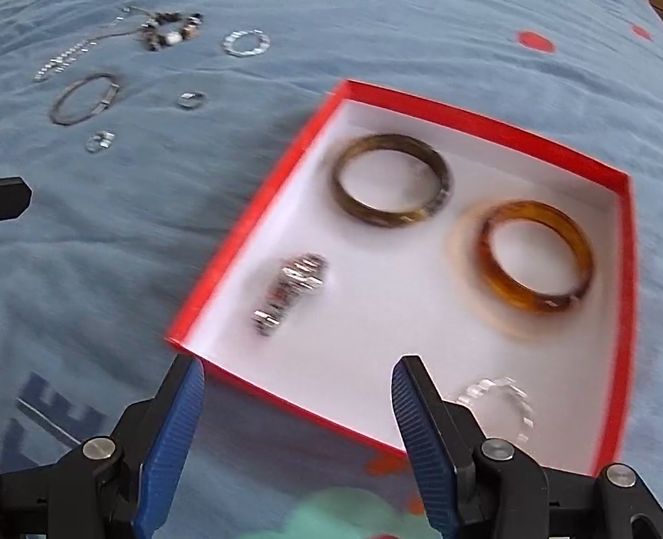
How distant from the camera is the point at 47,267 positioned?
0.235m

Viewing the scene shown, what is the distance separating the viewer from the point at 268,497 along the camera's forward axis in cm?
17.1

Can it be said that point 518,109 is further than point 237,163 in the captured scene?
Yes

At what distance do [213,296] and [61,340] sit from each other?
99mm

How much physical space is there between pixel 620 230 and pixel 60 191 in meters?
0.374

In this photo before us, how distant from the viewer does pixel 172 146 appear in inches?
11.15

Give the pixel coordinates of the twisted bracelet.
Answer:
(497, 396)

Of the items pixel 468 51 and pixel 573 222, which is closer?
pixel 573 222

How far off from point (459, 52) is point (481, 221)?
208mm

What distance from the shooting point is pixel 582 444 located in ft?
0.576

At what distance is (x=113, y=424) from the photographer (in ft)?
0.619

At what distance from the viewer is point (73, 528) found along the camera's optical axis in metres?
0.051

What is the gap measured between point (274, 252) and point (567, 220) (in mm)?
181

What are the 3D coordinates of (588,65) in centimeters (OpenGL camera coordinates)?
(28.7, 21.8, -38.2)

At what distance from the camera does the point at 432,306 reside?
0.230m

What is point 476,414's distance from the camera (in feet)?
0.652

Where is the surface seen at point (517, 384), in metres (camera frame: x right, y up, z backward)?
(0.096, -0.059, -0.206)
